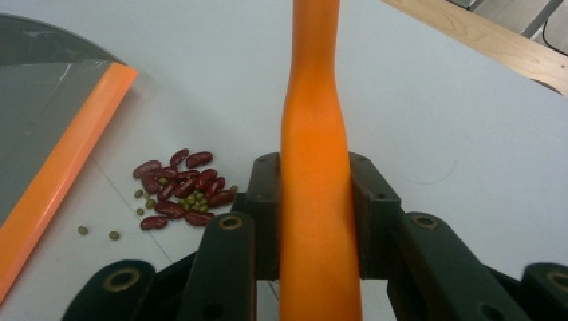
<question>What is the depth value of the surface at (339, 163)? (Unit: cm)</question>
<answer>9.3 cm</answer>
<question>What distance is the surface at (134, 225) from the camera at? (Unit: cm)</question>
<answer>16.3 cm</answer>
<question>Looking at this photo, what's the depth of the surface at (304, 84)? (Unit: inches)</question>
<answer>4.5 in</answer>
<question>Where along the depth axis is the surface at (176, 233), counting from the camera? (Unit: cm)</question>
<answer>16.2 cm</answer>
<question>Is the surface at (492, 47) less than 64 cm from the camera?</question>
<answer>yes</answer>
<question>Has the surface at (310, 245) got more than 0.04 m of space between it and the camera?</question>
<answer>yes</answer>
